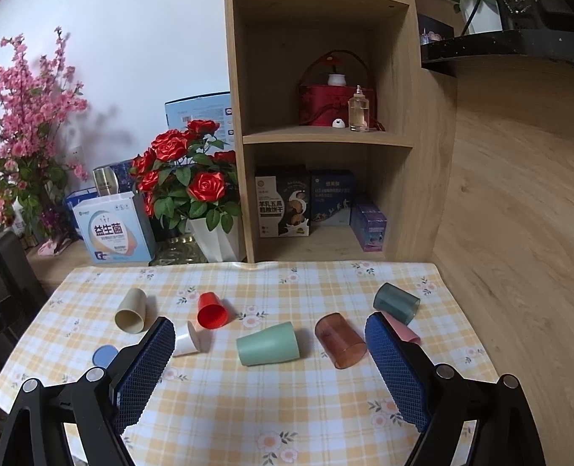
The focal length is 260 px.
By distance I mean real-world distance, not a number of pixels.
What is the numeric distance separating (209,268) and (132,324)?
26.8 cm

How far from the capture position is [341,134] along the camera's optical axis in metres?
0.568

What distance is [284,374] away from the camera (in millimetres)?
421

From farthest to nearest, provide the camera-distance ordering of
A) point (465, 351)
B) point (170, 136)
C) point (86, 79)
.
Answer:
1. point (86, 79)
2. point (170, 136)
3. point (465, 351)

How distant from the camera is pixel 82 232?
28.33 inches

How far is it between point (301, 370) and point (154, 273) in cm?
51.8

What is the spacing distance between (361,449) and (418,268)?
52.7 centimetres

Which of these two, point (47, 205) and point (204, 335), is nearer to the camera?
point (204, 335)

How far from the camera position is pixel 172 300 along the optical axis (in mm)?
595

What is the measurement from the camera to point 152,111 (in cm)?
82.1

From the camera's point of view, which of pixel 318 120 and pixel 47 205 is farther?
pixel 47 205

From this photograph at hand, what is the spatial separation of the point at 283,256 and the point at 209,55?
2.479ft

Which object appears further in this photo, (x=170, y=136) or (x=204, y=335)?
(x=170, y=136)

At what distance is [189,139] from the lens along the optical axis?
0.552 metres

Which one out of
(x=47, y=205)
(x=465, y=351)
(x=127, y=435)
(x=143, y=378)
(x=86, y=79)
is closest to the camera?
(x=143, y=378)

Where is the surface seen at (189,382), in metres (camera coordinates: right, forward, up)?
(-0.175, 0.395, -0.272)

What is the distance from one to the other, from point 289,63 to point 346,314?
0.787 metres

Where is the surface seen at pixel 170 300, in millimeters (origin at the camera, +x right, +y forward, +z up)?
(-292, 592, -168)

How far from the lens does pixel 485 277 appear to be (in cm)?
45.9

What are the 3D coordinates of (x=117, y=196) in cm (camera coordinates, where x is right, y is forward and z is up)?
(-54.4, 71.3, 12.8)

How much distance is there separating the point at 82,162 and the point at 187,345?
1.019 m

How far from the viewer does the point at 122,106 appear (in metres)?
0.796

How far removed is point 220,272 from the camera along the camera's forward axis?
691 millimetres
